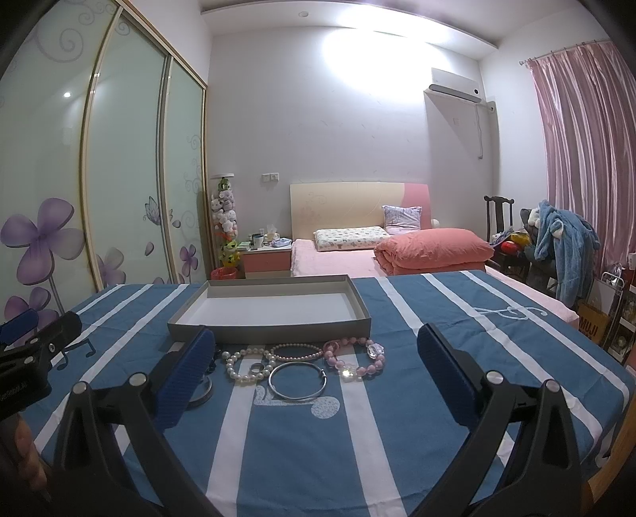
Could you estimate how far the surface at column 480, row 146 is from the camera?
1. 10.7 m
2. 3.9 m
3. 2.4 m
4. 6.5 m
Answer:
3.
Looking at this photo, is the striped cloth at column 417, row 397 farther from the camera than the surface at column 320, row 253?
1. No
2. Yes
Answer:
1.
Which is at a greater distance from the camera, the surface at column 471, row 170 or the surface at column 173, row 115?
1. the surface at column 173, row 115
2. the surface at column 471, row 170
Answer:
2.
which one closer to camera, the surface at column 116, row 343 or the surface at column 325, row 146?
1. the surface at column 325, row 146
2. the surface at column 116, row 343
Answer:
2.
